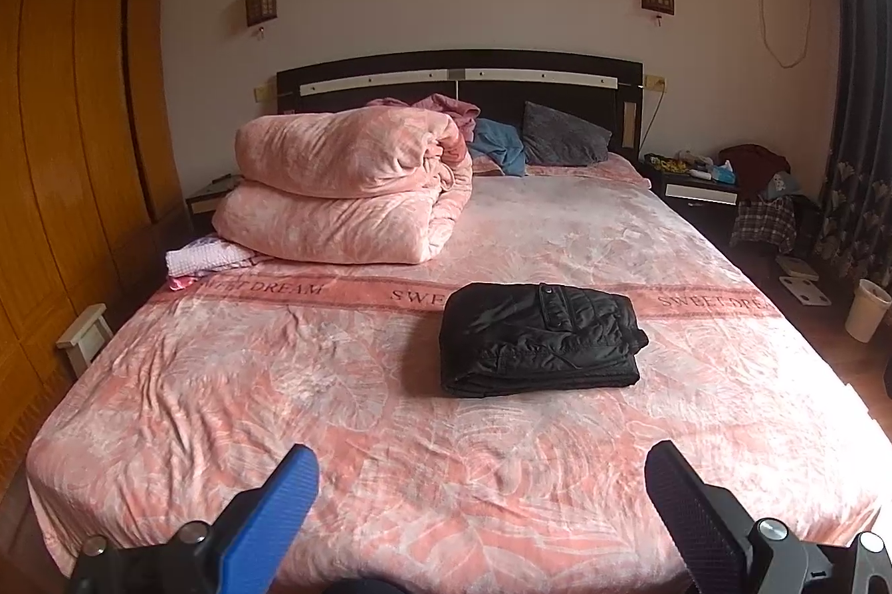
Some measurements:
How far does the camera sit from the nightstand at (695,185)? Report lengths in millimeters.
~1783 mm
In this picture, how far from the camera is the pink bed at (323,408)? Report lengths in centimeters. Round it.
~59 cm
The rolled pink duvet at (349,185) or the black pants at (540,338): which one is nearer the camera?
the black pants
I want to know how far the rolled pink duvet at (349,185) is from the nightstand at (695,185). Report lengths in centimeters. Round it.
~170 cm
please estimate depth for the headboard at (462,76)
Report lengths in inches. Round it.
~70 in
